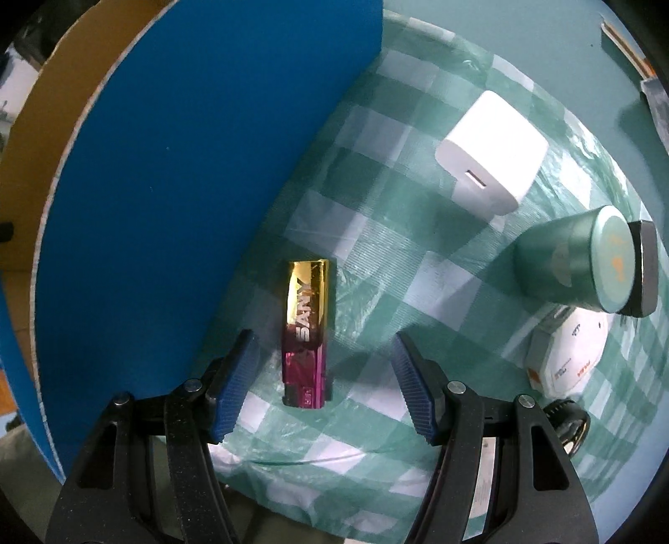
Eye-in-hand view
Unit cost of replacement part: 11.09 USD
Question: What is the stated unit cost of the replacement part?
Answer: 11.09 USD

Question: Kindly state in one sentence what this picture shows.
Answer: The picture shows a robotic gripper positioned over a checked table covering on which several small household items are placed.

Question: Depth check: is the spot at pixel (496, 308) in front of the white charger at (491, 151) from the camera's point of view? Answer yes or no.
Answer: no

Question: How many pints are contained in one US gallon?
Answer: One US gallon contains eight US pints.

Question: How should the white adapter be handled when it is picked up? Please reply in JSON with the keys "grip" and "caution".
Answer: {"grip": "Hold it gently by its two opposite smooth sides.", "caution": "Avoid pressing on the port opening or dropping it."}

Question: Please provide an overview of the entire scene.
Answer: A tabletop with a glossy checked covering is viewed from above, with two black gripper fingers reaching in from the bottom edge. A shiny gold and magenta item lies between the fingers, while a white adapter, a green cylindrical container and a white box sit toward the right. A large blue panel with a brown edge fills much of the left side.

